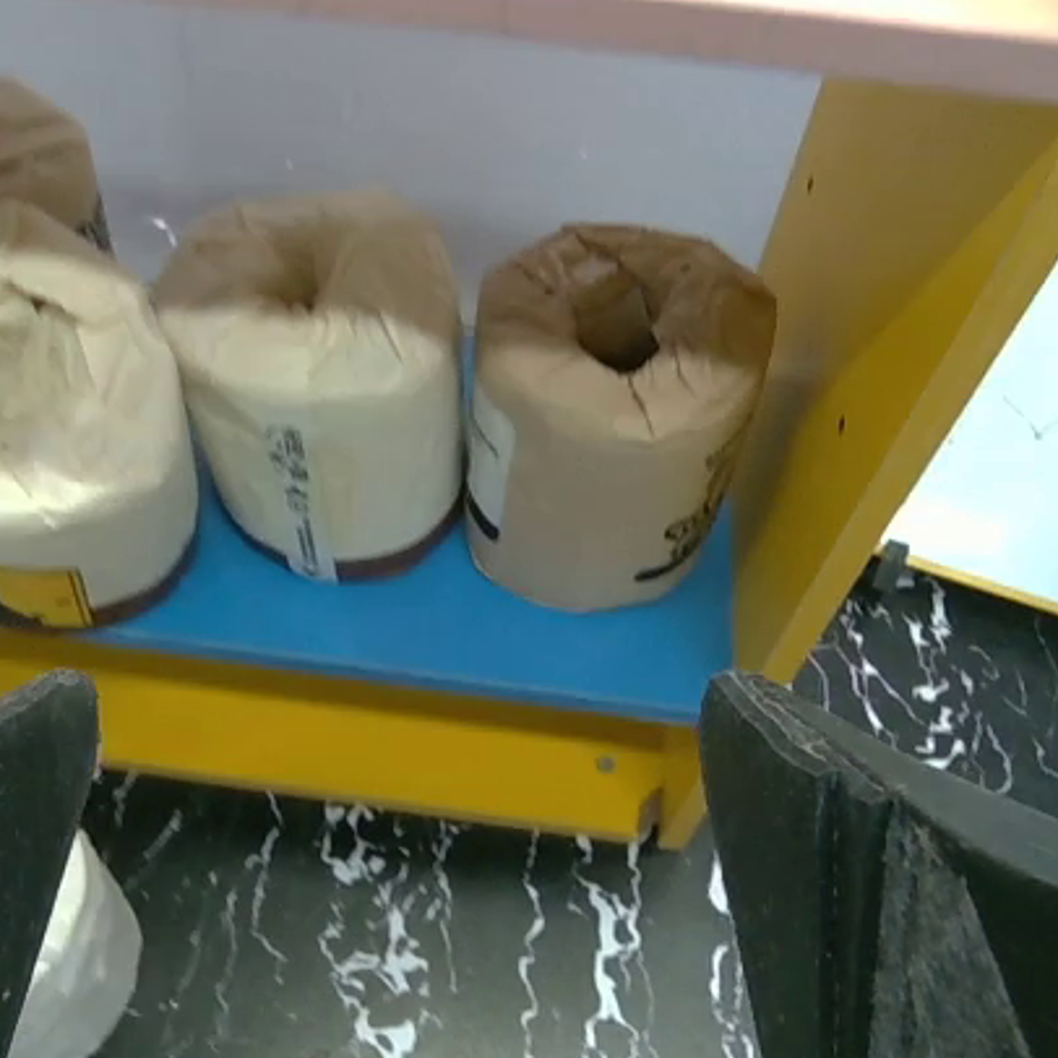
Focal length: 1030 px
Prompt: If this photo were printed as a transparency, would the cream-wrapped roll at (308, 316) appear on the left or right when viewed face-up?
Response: left

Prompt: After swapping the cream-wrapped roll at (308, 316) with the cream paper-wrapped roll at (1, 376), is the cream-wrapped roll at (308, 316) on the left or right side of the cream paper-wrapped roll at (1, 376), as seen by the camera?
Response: left

